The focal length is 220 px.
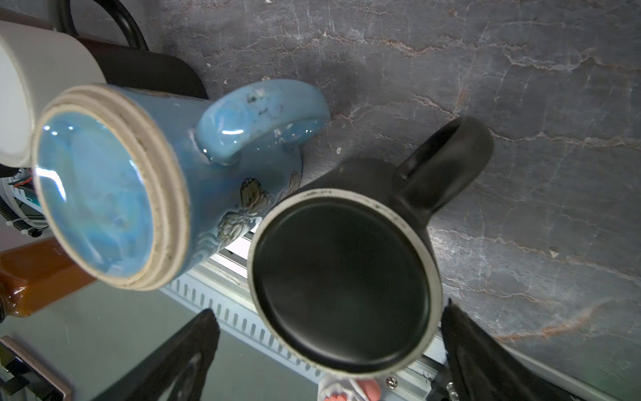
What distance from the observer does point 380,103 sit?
0.160 metres

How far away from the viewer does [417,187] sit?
8.8 cm

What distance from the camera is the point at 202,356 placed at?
8.5 centimetres

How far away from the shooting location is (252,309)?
23.3 centimetres

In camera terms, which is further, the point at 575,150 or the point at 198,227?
the point at 575,150

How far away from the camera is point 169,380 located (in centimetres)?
6.9

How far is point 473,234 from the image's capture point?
0.531ft

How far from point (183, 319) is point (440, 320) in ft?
0.972

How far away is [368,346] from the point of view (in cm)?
9.4

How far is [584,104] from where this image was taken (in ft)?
0.427

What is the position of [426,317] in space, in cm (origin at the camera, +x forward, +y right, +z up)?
(8.4, 3.6, -4.4)

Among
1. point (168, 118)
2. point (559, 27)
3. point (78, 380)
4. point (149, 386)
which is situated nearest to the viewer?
point (149, 386)

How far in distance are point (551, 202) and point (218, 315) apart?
0.310 meters

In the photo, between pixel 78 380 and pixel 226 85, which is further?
pixel 78 380

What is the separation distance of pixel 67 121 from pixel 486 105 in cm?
20.7

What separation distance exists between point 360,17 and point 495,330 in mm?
235

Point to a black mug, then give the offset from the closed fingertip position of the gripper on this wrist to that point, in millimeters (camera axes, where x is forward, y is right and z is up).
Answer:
(343, 285), offset (-3, 7, 16)

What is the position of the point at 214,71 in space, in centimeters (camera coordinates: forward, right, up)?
(18.9, -9.6, 9.5)
